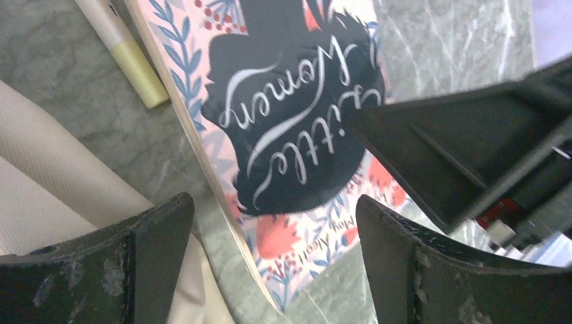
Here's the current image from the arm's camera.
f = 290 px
how far is the book at (297, 135) in front of gripper along the direction its pointing
0.026 m

Hey, is the yellow-capped marker at (129, 57) within 0.04 m of your fingertips right now?
no

In which lateral direction, left or right, does the book at (297, 135) sit relative to the gripper?
right

